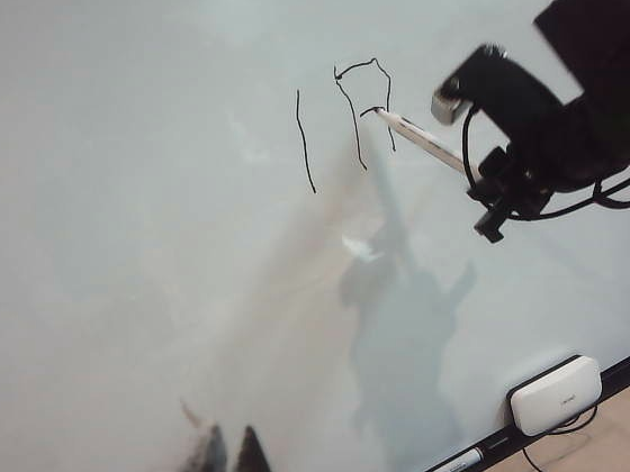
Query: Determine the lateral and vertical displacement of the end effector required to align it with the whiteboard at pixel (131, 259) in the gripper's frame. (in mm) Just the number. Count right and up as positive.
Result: (-134, -169)
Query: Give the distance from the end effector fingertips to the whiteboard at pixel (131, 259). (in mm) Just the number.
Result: 408
